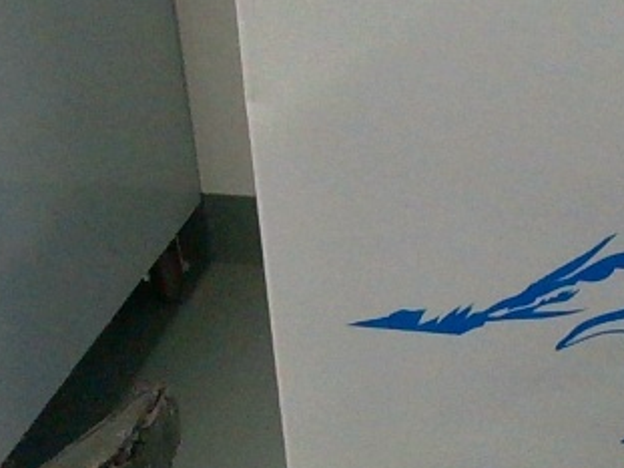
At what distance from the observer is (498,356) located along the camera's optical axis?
0.319 m

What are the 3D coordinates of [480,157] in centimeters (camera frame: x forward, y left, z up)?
(27.7, -5.9, 2.7)

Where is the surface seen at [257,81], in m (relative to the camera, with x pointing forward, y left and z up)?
(0.286, 0.018, 0.053)

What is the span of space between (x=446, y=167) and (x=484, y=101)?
0.094 ft

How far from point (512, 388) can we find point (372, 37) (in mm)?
156

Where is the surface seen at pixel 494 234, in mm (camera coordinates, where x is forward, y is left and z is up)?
(290, -67, 0)

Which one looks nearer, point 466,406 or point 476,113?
point 476,113

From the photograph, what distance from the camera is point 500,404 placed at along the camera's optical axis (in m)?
0.331

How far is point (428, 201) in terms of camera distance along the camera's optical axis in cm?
29.2

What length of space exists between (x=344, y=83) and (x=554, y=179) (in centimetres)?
8.0

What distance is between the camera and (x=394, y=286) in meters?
0.316

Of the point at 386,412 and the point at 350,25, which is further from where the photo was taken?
the point at 386,412

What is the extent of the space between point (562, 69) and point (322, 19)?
81mm

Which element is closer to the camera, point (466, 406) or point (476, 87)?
point (476, 87)

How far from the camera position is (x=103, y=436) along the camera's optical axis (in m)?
0.089

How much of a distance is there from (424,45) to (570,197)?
7.4cm

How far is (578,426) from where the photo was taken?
32.6 cm

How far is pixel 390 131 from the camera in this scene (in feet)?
0.923

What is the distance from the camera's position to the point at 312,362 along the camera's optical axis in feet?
1.144

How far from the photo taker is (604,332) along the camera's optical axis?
299mm

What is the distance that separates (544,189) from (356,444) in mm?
157
